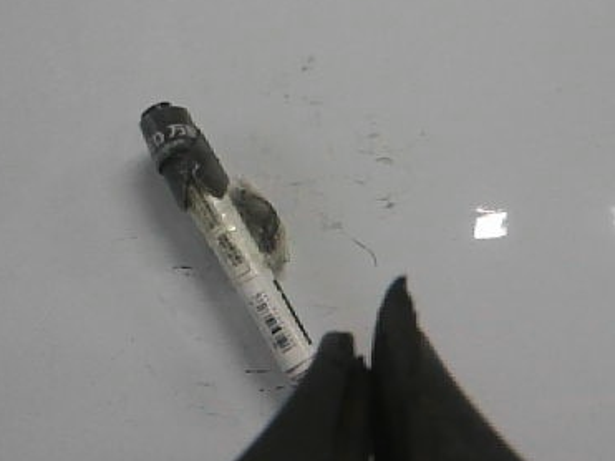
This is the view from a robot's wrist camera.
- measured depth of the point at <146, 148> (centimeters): 34.5
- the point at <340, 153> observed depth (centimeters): 33.4
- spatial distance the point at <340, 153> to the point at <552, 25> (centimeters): 10.2
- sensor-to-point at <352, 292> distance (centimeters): 32.8
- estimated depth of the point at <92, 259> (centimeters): 34.4
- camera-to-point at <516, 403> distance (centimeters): 31.4
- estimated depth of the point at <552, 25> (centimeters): 32.5
